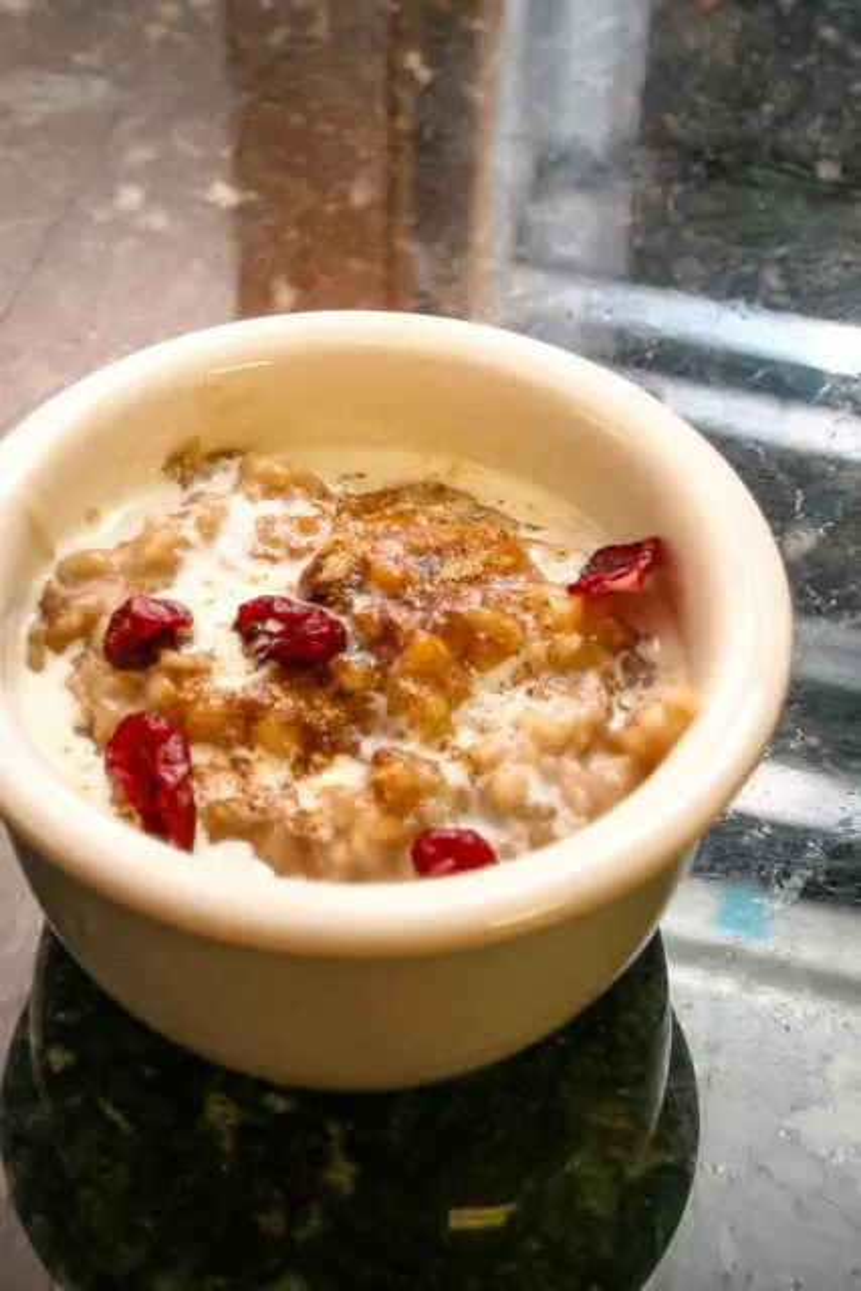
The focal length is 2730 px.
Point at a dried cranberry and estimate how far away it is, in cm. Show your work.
Location: (154, 775)
Opposite edges: (132, 715), (184, 850)
Apparent span = √((184 - 132)² + (850 - 715)²) = 145 px
Real span ≈ 1.6 cm
Distance = focal length · real span / apparent span = 2730 · 1.6 / 145 = 30.1 cm
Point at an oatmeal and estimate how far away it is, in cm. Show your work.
Location: (355, 674)
Opposite edges: (29, 656), (694, 698)
Apparent span = √((694 - 29)² + (698 - 656)²) = 666 px
Real span ≈ 7.7 cm
Distance = focal length · real span / apparent span = 2730 · 7.7 / 666 = 31.6 cm
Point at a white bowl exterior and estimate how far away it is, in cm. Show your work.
Location: (345, 995)
Opposite edges: (67, 947), (605, 989)
Apparent span = √((605 - 67)² + (989 - 947)²) = 540 px
Real span ≈ 5.7 cm
Distance = focal length · real span / apparent span = 2730 · 5.7 / 540 = 28.8 cm
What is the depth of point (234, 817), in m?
0.30
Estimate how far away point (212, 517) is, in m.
0.34
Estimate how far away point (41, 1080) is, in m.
0.32
